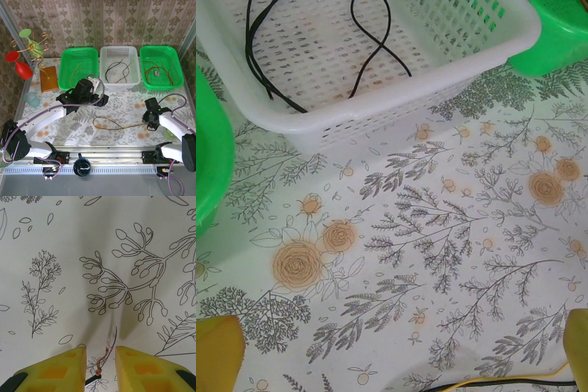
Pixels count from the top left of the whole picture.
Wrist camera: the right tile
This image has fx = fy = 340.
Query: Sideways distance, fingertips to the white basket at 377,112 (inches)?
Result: For the white basket at 377,112: 0.6 inches to the left.
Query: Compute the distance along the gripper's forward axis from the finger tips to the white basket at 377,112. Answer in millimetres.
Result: The white basket at 377,112: 163 millimetres.
